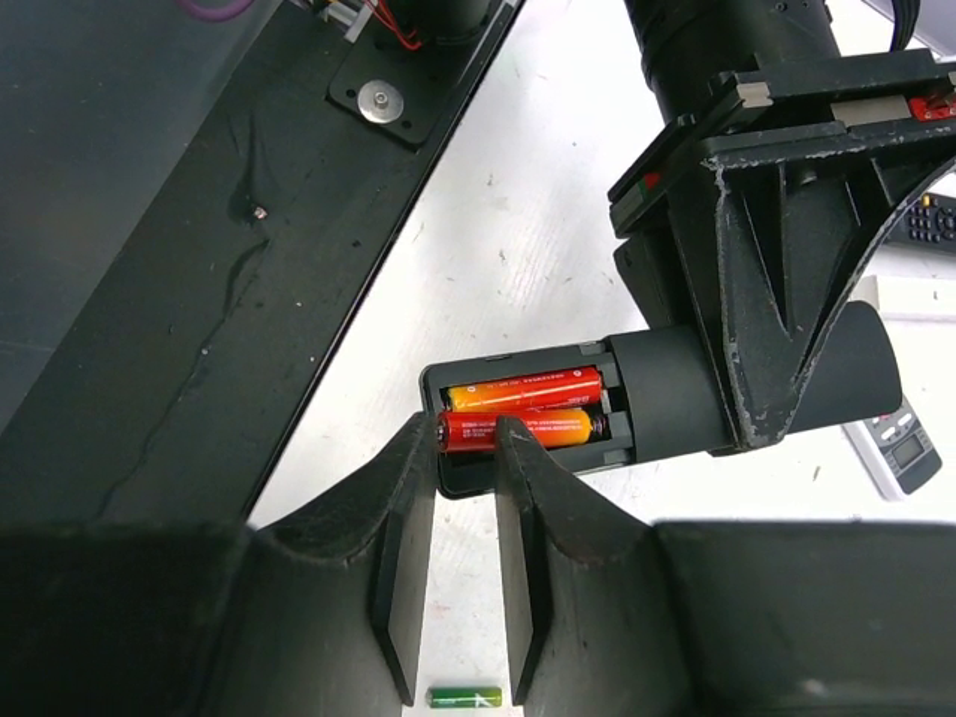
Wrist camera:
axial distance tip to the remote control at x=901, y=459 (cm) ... 13.7
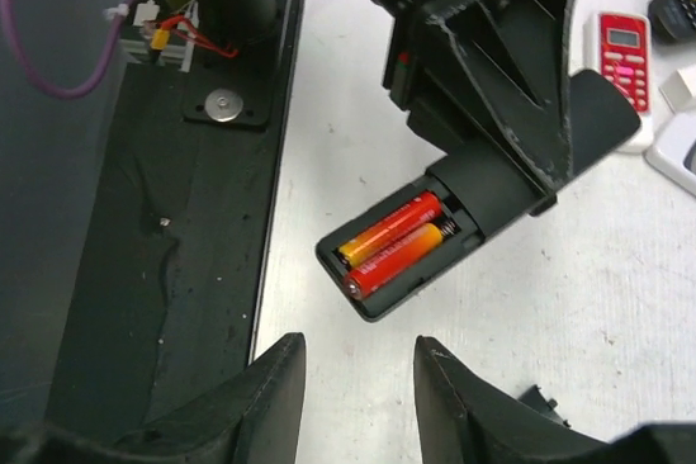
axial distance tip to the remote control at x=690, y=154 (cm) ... 26.4
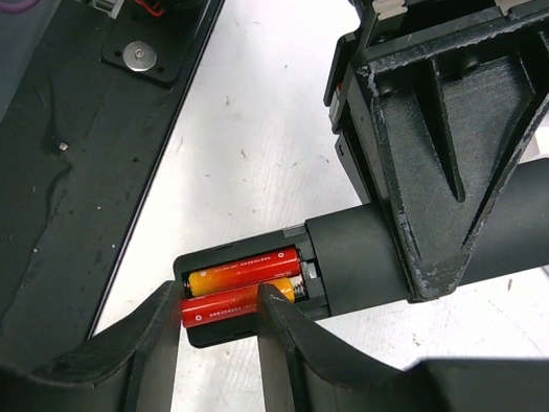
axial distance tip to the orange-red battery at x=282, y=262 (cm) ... 1.1
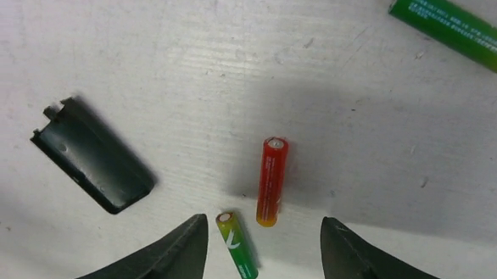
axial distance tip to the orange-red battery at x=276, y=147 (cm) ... 1.4
